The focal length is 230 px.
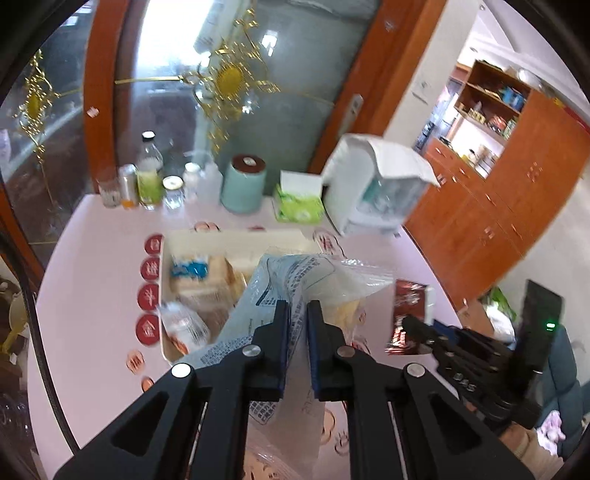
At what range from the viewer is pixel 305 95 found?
503 mm

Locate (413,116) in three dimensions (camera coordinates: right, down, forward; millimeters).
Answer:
(396, -441, 577)

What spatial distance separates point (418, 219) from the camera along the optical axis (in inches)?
80.24

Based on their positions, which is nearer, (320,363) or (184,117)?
(320,363)

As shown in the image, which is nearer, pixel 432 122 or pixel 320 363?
pixel 320 363

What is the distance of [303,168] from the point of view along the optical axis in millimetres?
698

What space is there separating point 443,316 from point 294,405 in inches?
26.83

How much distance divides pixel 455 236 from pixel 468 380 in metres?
2.041

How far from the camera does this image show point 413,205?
646mm

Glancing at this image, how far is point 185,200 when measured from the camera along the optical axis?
0.558m

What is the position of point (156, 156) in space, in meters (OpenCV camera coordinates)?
(-0.328, -0.224, 0.437)

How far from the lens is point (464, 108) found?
1.386m

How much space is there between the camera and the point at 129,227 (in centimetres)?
45.0

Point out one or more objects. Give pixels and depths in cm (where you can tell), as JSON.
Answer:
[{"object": "glass door", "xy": [258, 92]}, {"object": "blue-printed packet", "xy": [188, 268], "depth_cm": 39.5}, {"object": "counter", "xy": [92, 266]}]

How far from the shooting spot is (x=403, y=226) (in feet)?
7.114

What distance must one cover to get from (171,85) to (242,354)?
0.591 metres

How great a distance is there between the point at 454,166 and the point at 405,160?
65.99 inches

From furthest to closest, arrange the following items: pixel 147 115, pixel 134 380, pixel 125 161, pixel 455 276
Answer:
pixel 455 276 → pixel 125 161 → pixel 147 115 → pixel 134 380
